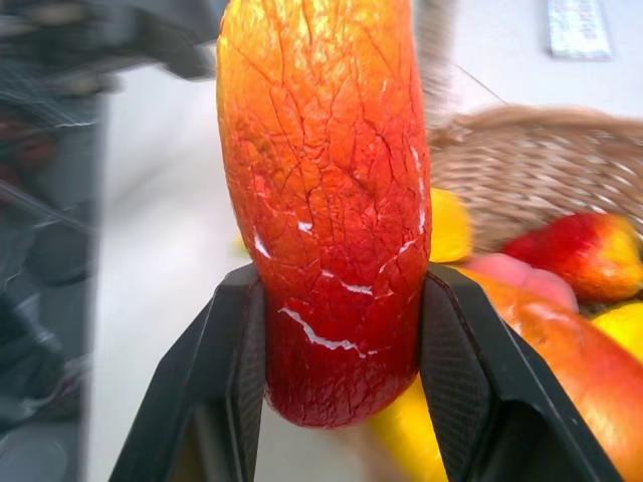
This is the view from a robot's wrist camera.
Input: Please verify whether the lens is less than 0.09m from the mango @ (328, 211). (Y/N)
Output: Y
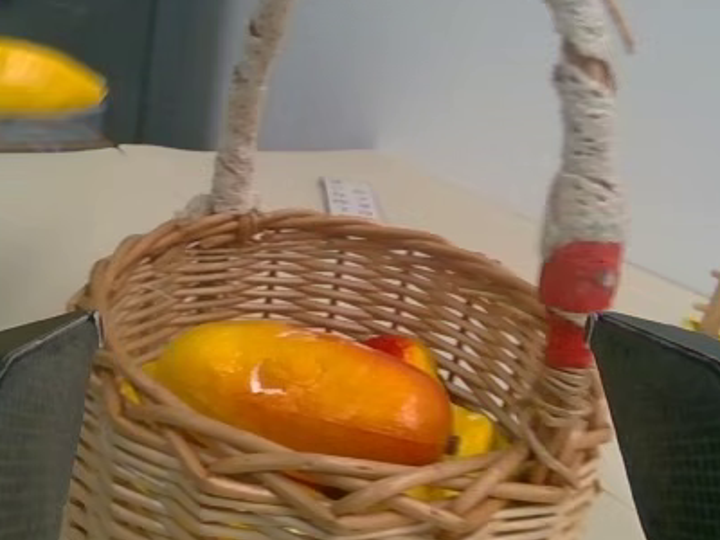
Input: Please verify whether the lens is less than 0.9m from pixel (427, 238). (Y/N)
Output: Y
